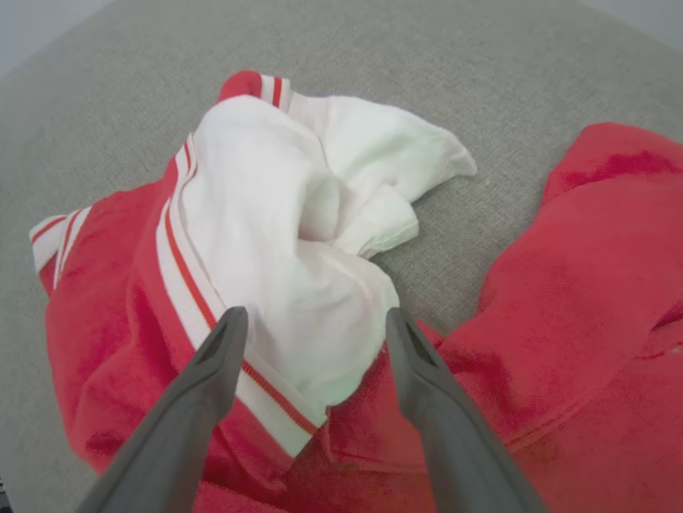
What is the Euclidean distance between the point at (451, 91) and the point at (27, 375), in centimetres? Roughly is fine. 29 cm
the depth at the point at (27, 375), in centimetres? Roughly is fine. 17 cm
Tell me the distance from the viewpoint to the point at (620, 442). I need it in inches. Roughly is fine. 5 in
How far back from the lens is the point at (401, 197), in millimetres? 160 mm
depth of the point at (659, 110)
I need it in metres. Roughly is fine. 0.21 m
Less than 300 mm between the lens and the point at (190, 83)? Yes
